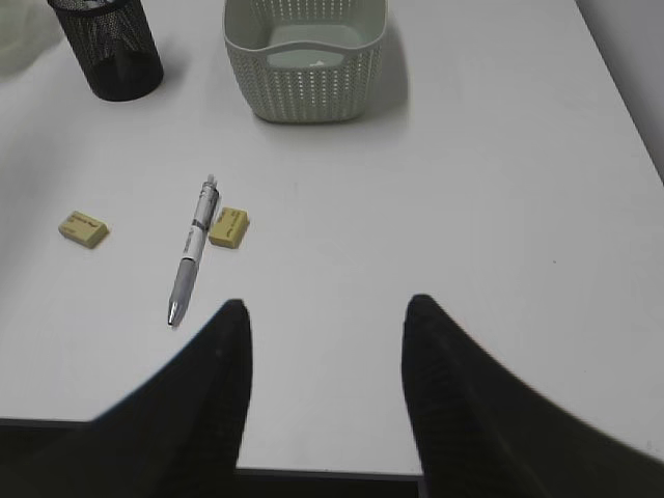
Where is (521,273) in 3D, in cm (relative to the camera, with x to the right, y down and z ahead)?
(14.2, 3.3, 38.8)

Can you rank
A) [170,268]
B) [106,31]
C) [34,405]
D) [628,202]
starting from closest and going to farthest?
[34,405] → [170,268] → [628,202] → [106,31]

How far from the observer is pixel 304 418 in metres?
0.325

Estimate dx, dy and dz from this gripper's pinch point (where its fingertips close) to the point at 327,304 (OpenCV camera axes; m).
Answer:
(-0.004, 0.029, 0.253)

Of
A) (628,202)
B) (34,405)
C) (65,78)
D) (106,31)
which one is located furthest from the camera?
(65,78)

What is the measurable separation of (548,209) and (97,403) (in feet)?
1.210

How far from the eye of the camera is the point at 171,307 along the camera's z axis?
1.211ft

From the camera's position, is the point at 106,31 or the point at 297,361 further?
the point at 106,31

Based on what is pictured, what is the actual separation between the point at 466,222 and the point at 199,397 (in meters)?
0.366

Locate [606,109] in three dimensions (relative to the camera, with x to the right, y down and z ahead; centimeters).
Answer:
(26.5, -11.8, 50.1)

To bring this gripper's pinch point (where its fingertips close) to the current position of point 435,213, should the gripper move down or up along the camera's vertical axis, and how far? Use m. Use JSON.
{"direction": "up", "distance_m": 0.040}

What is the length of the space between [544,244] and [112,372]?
33.2 cm

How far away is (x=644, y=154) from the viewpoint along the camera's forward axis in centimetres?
46.3

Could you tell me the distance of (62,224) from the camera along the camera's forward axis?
0.411m

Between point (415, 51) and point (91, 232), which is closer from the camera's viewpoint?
point (91, 232)

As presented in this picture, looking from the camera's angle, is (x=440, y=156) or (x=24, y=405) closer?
(x=24, y=405)

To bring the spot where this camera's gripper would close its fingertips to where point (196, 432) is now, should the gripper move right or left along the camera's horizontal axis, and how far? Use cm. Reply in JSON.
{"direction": "left", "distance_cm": 1.9}

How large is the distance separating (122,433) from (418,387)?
58mm

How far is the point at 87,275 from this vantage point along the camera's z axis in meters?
0.394

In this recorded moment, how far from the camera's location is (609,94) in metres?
0.514

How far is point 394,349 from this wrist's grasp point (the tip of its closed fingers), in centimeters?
24.2

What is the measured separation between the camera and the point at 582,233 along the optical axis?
0.410m

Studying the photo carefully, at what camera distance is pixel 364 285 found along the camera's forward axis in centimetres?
38.4

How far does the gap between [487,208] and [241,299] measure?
0.707 ft

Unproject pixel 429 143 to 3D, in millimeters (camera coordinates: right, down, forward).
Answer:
(89, -81, 478)

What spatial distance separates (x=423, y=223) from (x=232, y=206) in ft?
0.531

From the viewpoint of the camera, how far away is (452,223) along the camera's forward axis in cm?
41.9
